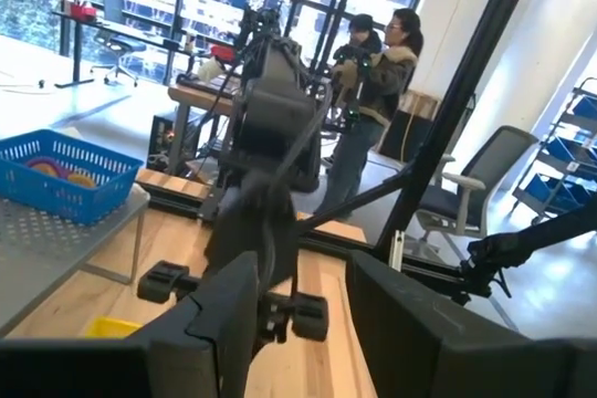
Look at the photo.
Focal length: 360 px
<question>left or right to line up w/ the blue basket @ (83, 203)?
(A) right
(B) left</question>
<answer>B</answer>
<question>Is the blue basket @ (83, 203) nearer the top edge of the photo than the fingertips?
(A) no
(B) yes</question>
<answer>B</answer>
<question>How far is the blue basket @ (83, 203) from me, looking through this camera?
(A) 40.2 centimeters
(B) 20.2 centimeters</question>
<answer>A</answer>
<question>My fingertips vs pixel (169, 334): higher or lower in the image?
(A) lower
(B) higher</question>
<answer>B</answer>
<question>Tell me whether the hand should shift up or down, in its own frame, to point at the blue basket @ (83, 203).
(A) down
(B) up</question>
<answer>A</answer>
